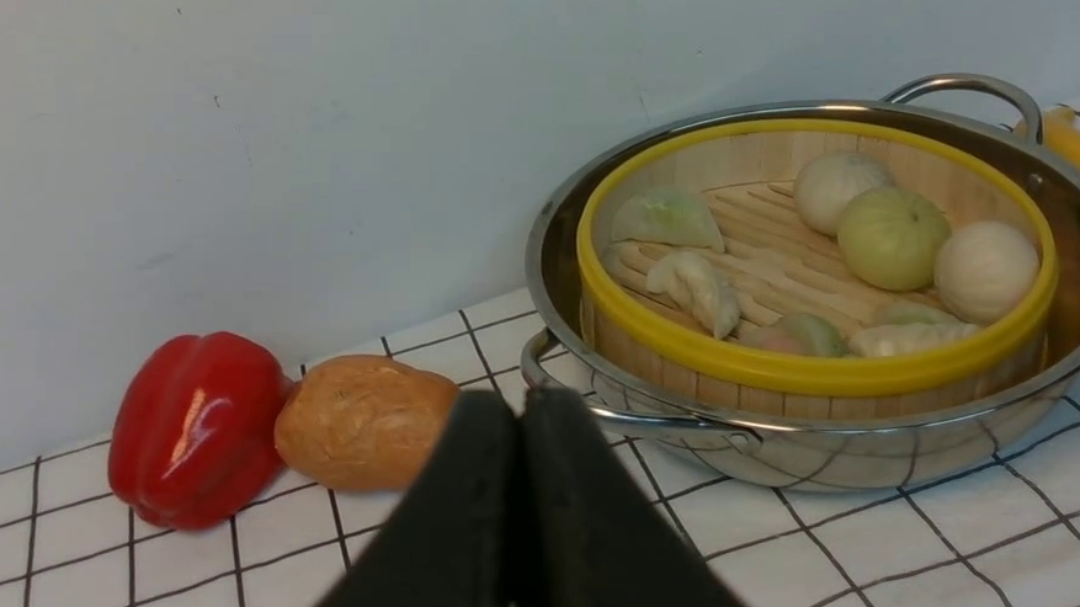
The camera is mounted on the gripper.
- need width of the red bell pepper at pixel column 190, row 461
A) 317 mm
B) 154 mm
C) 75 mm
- C) 75 mm
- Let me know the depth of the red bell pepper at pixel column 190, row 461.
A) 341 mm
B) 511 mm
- B) 511 mm
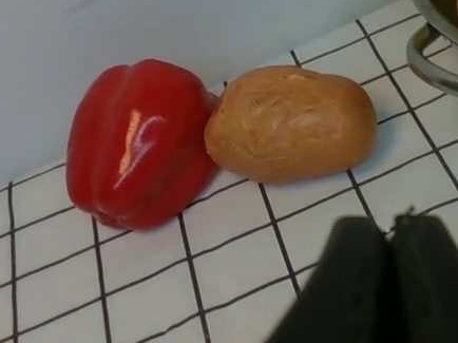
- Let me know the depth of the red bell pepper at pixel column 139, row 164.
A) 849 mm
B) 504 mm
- B) 504 mm
